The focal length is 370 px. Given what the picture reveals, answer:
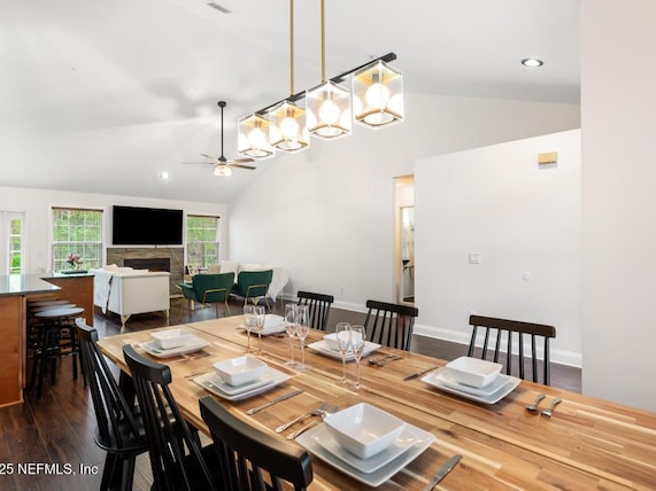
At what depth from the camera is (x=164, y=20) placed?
437 centimetres

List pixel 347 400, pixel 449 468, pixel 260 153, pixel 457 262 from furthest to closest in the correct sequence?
pixel 457 262 > pixel 260 153 > pixel 347 400 > pixel 449 468

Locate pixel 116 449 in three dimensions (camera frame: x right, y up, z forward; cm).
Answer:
(-89, -86, 157)

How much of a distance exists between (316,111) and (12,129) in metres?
6.29

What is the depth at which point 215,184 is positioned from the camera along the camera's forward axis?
31.0 feet

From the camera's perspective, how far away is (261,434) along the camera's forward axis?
70 cm

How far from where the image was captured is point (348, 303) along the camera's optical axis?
725 cm

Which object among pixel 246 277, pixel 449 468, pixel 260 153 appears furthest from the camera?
pixel 246 277

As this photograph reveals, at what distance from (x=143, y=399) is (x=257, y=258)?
831 centimetres

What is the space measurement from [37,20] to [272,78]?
3.05 m

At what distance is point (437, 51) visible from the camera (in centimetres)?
357

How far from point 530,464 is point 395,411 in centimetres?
42

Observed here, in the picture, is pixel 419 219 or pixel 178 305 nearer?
pixel 419 219

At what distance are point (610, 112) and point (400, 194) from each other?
5.25 m

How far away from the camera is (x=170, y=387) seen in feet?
4.92

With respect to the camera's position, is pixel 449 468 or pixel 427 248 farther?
pixel 427 248

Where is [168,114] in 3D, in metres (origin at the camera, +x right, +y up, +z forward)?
(-2.77, 2.28, 6.49)

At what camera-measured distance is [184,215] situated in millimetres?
9835

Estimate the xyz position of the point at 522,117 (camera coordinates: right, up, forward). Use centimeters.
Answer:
(264, 174, 496)

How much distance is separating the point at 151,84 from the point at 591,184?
5782 millimetres

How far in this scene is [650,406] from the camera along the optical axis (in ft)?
6.83

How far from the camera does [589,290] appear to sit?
2.31 m
